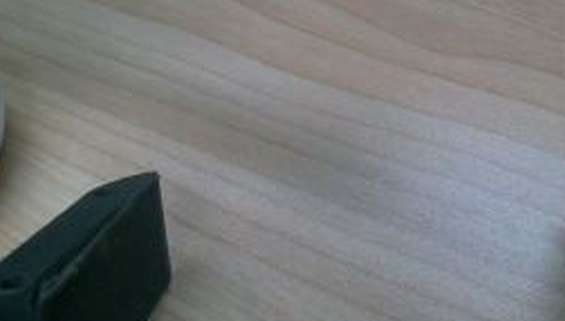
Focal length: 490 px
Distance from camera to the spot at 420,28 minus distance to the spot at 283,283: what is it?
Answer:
It's 1.6 inches farther away.
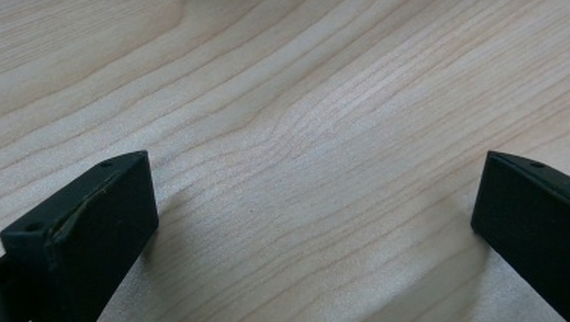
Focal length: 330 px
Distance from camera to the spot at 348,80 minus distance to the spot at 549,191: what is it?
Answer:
It's 3.4 inches farther away.
